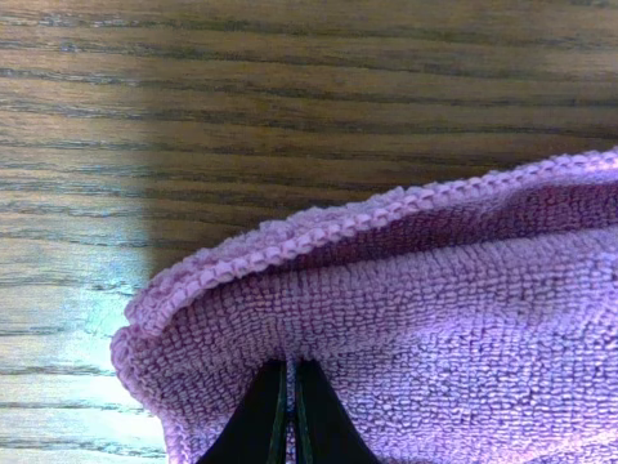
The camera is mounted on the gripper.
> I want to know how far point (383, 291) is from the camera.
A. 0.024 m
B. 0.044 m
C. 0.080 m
C. 0.080 m
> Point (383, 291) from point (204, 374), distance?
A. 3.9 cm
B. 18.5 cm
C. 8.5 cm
A. 3.9 cm
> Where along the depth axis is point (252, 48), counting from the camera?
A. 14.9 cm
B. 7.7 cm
B. 7.7 cm
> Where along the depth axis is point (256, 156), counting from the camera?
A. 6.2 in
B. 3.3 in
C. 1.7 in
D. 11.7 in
B. 3.3 in
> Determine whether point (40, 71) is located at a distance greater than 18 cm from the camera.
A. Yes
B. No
B. No
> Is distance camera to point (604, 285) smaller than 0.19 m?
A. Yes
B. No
A. Yes
